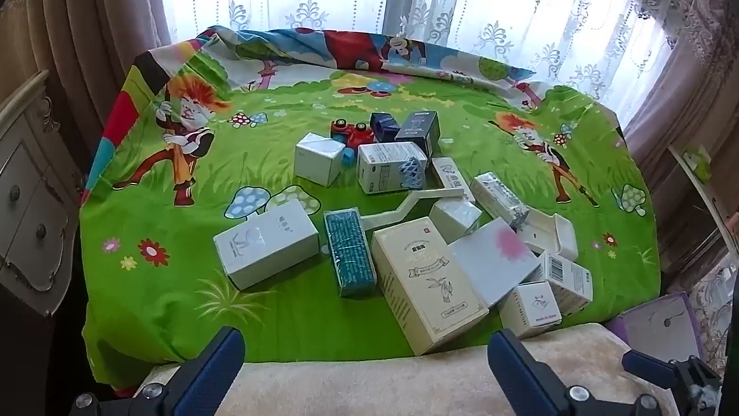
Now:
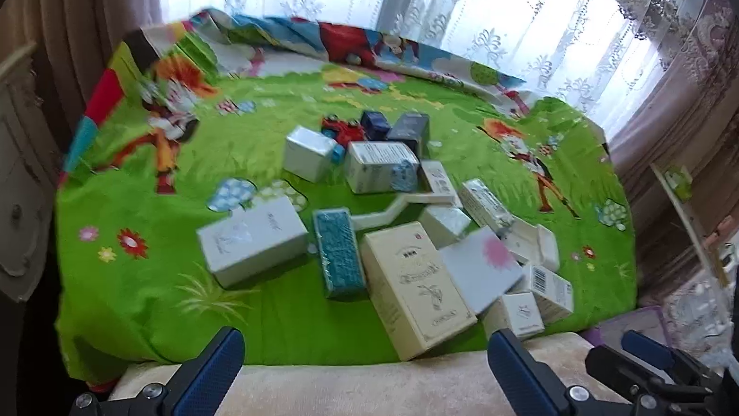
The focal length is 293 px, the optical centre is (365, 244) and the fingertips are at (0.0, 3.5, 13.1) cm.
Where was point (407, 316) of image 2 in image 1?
[417, 310]
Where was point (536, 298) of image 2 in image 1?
[552, 287]
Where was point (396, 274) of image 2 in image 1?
[405, 268]
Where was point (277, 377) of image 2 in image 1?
[285, 373]
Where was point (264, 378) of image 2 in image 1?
[273, 374]
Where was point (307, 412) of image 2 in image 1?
[312, 405]
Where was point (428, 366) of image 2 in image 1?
[441, 359]
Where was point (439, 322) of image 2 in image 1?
[449, 315]
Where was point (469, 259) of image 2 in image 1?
[481, 251]
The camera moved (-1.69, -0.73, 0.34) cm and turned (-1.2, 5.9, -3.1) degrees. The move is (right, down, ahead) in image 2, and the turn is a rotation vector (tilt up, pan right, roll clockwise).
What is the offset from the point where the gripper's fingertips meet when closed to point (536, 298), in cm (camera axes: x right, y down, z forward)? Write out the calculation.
In image 1: (552, 287)
Lens distortion: too large to triangulate
Estimated depth ≈ 25.0 cm
Right of the camera ≈ 16.8 cm
Down from the camera ≈ 5.2 cm
Offset = (right, down, depth) - fingertips = (16.8, 5.2, 25.0) - (0.0, 3.5, 13.1) = (16.8, 1.7, 11.9) cm
Between the fingers? no
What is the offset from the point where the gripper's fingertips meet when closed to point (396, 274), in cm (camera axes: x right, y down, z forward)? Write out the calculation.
In image 1: (405, 268)
Lens distortion: small
With the camera's turn undone = (405, 268) rotated by (1.2, -5.9, 3.1) degrees = (373, 263)
Shift in x = 373 - 396 = -23 px
Pixels from centre = 373 - 365 = 8 px
Depth = (focal length × move right - pixels from centre × move ahead) / shift = (293 × (-1.69) - 8 × 0.34) / (-23) = (-495.17 - 2.72) / (-23) = -497.89 / (-23) = 21.6 cm
Right of the camera = (x - centre x) × depth / focal length = (396 - 365) × 21.6 / 293 = 2.3 cm
Down from the camera = (y - centre y) × depth / focal length = (274 - 244) × 21.6 / 293 = 2.2 cm
Offset = (right, down, depth) - fingertips = (2.3, 2.2, 21.6) - (0.0, 3.5, 13.1) = (2.3, -1.3, 8.5) cm
Between the fingers? no
